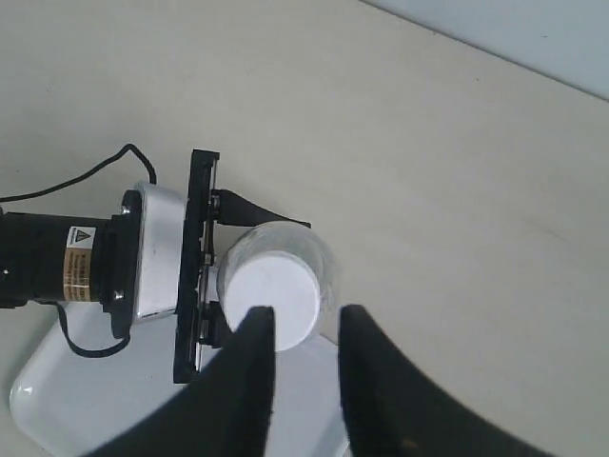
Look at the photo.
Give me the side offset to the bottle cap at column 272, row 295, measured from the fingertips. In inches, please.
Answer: Left by 0.5 in.
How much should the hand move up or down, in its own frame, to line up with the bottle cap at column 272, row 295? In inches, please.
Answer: Down by 0.8 in.
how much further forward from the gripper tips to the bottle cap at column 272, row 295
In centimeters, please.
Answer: 6.0 cm.
